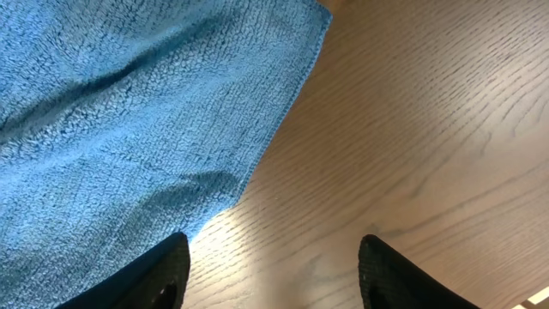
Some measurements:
Q1. Along the tool's pointing axis, how far past the tip is the blue cloth at pixel column 151, row 84?
A1. About 93mm.

Q2. The blue cloth at pixel column 151, row 84 — how much sideways and how much up or down to line up?
A2. Left by 71mm / up by 40mm.

